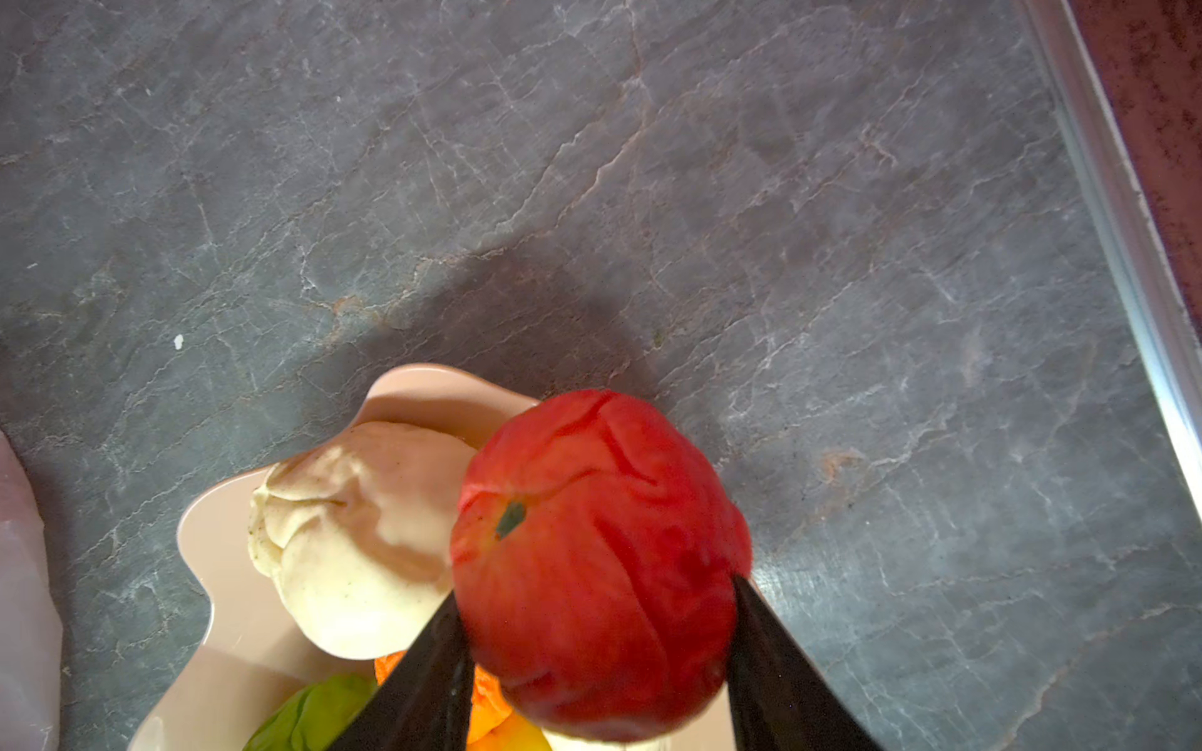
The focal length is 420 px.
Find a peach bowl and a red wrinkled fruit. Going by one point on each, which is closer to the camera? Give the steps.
Peach bowl: at (256, 658), depth: about 17.8 cm
Red wrinkled fruit: at (603, 541), depth: about 7.6 cm
Compare the depths: 7.6 < 17.8
Closer: red wrinkled fruit
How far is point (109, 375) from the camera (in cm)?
23.2
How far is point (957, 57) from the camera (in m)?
0.196
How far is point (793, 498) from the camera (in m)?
0.201
